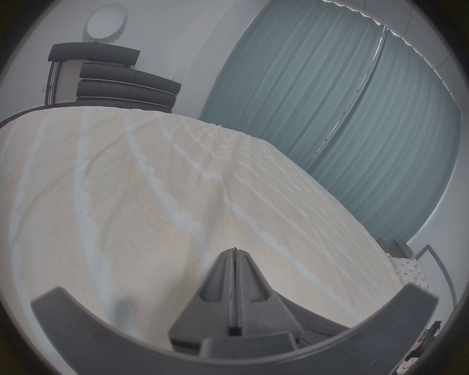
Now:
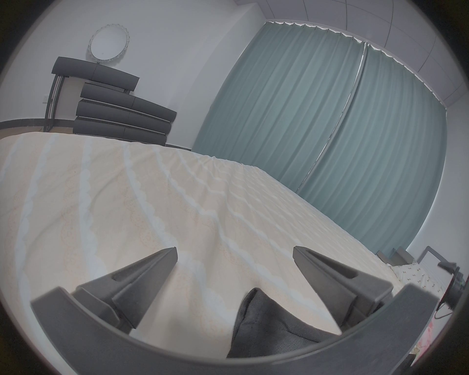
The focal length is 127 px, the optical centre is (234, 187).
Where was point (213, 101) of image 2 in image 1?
[220, 72]
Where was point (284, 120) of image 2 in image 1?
[295, 93]
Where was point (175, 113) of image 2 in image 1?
[179, 84]
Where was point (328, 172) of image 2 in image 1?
[338, 152]
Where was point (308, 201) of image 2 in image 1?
[316, 178]
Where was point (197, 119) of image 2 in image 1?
[203, 91]
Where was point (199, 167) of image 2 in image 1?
[204, 134]
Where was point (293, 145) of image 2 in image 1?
[303, 120]
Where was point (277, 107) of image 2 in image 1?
[288, 79]
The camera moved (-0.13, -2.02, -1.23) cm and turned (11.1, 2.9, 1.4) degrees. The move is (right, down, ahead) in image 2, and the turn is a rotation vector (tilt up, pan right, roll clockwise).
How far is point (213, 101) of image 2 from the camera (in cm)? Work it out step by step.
Same point in image 1: (220, 72)
Lens distortion: too large to triangulate
Depth by eye ≈ 172.6 cm
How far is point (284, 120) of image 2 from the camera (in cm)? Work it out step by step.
Same point in image 1: (295, 93)
Lens distortion: too large to triangulate
Depth by eye ≈ 129.8 cm
